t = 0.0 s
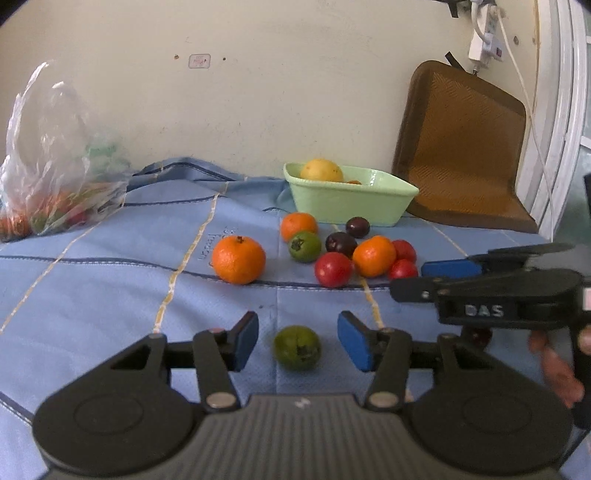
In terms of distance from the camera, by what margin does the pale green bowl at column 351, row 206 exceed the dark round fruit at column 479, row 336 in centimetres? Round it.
16cm.

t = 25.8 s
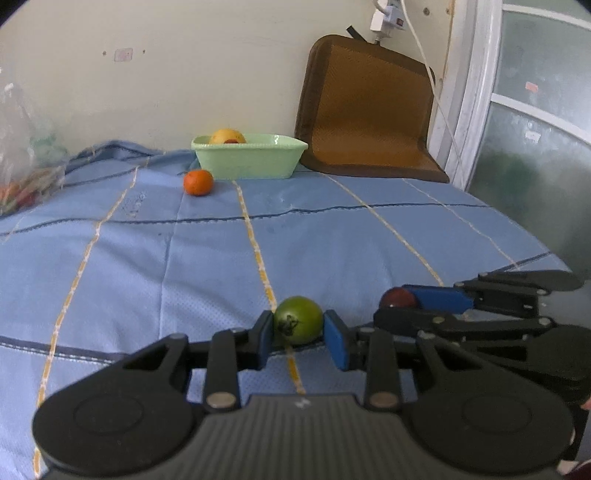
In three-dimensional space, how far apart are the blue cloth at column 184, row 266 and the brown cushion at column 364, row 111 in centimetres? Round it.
50cm.

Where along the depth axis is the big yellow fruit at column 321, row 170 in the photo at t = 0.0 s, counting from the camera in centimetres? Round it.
38cm.

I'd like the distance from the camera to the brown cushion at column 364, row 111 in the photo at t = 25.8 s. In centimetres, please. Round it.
52cm.

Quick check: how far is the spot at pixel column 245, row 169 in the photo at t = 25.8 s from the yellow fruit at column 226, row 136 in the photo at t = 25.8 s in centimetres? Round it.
10cm.

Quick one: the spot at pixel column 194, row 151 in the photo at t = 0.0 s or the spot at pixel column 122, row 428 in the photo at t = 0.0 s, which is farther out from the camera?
The spot at pixel column 194, row 151 in the photo at t = 0.0 s.

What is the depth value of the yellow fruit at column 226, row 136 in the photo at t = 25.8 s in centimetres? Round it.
41cm.

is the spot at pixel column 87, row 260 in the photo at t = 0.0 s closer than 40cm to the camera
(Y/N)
Y.

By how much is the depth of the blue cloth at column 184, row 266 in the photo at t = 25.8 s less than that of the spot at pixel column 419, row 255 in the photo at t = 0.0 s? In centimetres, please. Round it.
8cm.

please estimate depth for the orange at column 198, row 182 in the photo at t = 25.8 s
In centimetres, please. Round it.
29cm.

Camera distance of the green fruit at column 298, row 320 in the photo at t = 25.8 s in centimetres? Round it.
14cm.

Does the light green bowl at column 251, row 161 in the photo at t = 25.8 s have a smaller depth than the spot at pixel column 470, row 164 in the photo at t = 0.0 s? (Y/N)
Y.

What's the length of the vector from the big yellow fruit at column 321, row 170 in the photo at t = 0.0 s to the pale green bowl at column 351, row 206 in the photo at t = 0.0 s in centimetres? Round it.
9cm.

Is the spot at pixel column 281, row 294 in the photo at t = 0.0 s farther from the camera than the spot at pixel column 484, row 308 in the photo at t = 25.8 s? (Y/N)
Y.

